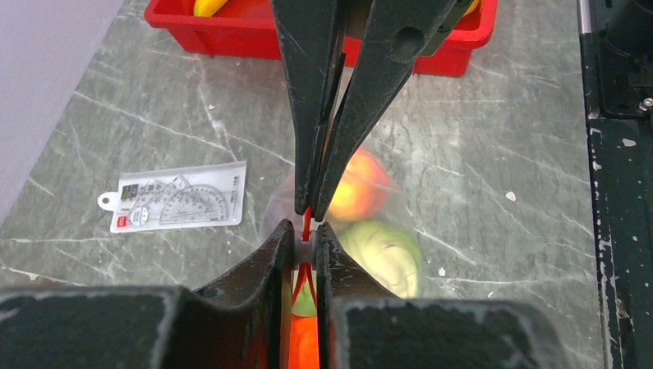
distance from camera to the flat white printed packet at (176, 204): 0.430 meters
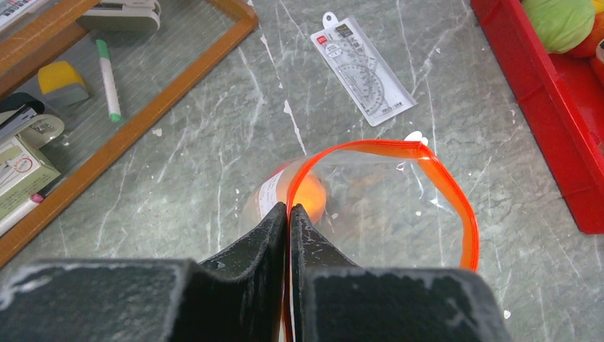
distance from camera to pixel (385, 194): 0.409 meters
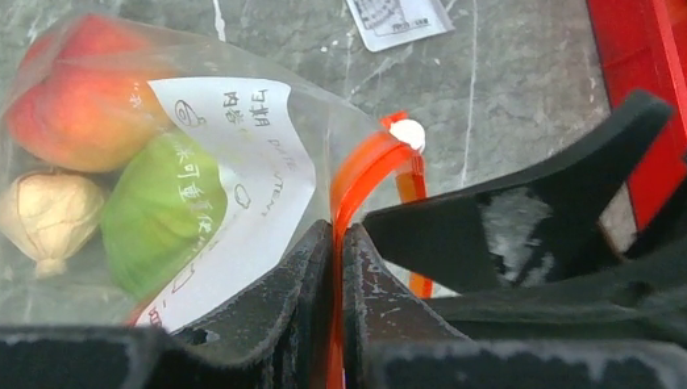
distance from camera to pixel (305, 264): 0.111 meters
